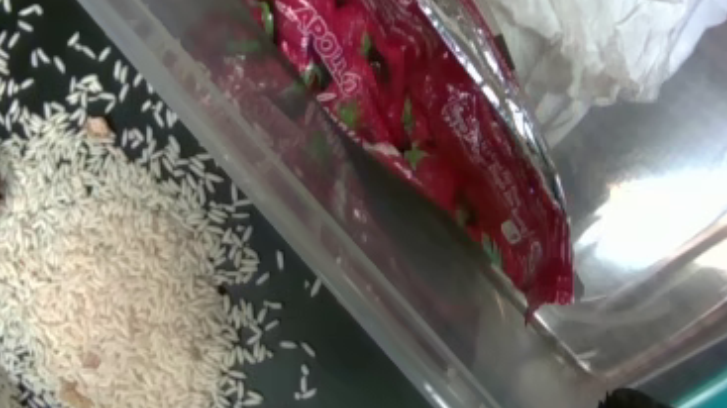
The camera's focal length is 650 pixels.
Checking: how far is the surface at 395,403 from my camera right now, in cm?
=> Approximately 22.9 cm
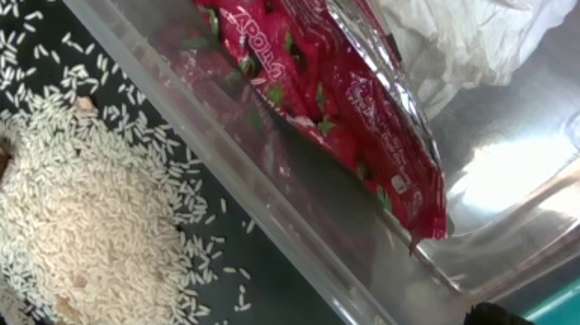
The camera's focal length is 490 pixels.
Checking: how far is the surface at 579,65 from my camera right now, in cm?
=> Approximately 20.0 cm
